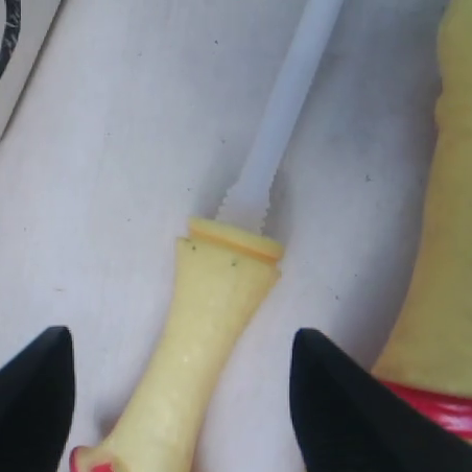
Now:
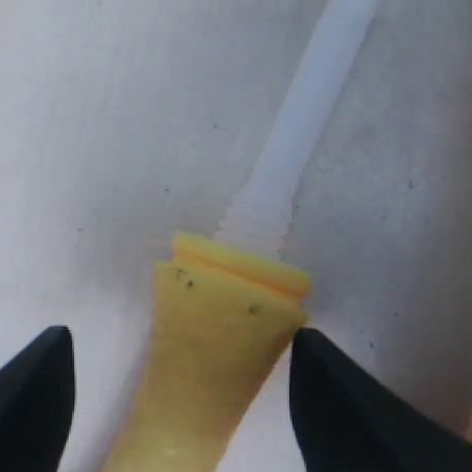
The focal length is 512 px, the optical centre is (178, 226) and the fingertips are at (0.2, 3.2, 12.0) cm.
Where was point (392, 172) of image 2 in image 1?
[354, 169]
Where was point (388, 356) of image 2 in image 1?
[349, 306]
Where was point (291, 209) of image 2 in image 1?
[269, 198]
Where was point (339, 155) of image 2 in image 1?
[316, 157]
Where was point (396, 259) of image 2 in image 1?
[356, 234]
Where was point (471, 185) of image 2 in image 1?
[414, 177]
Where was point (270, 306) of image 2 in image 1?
[254, 267]
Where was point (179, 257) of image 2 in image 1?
[189, 232]
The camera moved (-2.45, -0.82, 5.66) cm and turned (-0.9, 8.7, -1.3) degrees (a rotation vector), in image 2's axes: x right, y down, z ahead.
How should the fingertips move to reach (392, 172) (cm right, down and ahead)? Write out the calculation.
Match in image 1: (354, 169)
Lens distortion: small
With the camera's turn undone = (354, 169) rotated by (0.9, -8.7, 1.3) degrees = (272, 166)
Shift in x = 272 - 392 = -120 px
Pixels from centre = 272 - 178 = 94 px
Depth = (focal length * move right - pixels from centre * move ahead) / shift = (512 * (-2.45) - 94 * 5.66) / (-120) = (-1254.4 - 532.04) / (-120) = -1786.44 / (-120) = 14.9 cm
Right of the camera = (x - centre x) * depth / focal length = (392 - 178) * 14.9 / 512 = 6.2 cm
Down from the camera = (y - centre y) * depth / focal length = (172 - 226) * 14.9 / 512 = -1.6 cm
From the fingertips = (right, down, depth) - fingertips = (6.2, -1.6, 14.9) - (0.2, 3.2, 12.0) = (6.0, -4.8, 2.9) cm
Would the fingertips close on that exact spot? no
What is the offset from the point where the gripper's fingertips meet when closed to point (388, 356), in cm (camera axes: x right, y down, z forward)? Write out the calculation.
Match in image 1: (349, 306)
Lens distortion: small
With the camera's turn undone = (349, 306) rotated by (0.9, -8.7, 1.3) degrees = (264, 298)
Shift in x = 264 - 388 = -124 px
Pixels from centre = 264 - 178 = 86 px
Depth = (focal length * move right - pixels from centre * move ahead) / shift = (512 * (-2.45) - 86 * 5.66) / (-124) = (-1254.4 - 486.76) / (-124) = -1741.16 / (-124) = 14.0 cm
Right of the camera = (x - centre x) * depth / focal length = (388 - 178) * 14.0 / 512 = 5.7 cm
Down from the camera = (y - centre y) * depth / focal length = (356 - 226) * 14.0 / 512 = 3.6 cm
From the fingertips = (right, down, depth) - fingertips = (5.7, 3.6, 14.0) - (0.2, 3.2, 12.0) = (5.5, 0.4, 2.0) cm
Would the fingertips close on that exact spot? no
